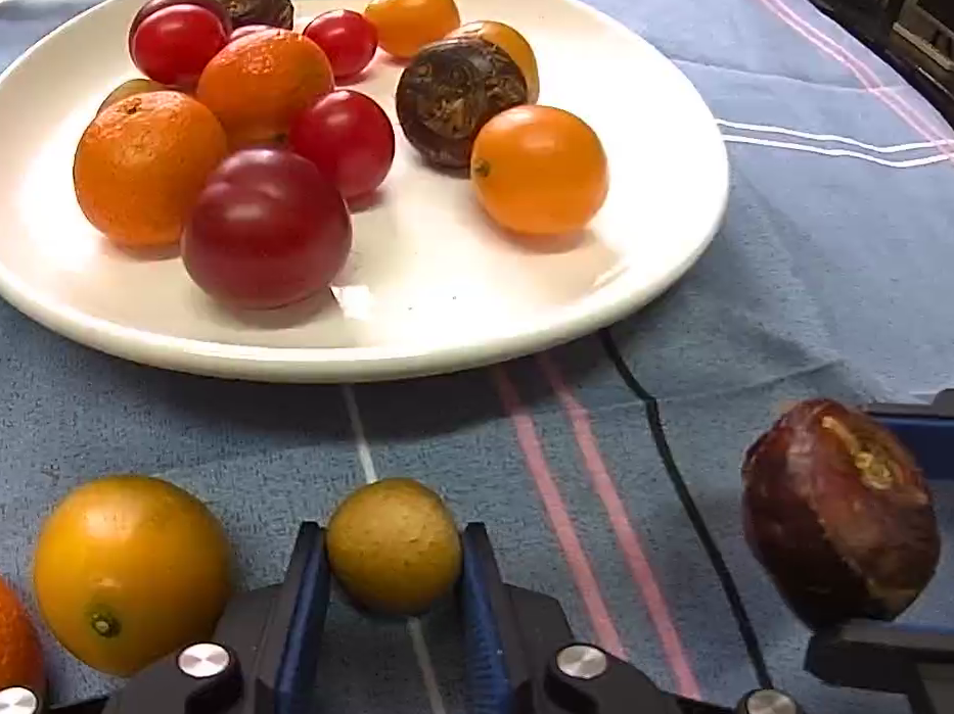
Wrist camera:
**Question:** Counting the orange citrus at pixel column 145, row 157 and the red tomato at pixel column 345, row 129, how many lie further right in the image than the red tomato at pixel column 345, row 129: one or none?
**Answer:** None

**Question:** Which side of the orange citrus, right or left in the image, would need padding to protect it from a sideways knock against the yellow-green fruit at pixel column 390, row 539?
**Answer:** Right

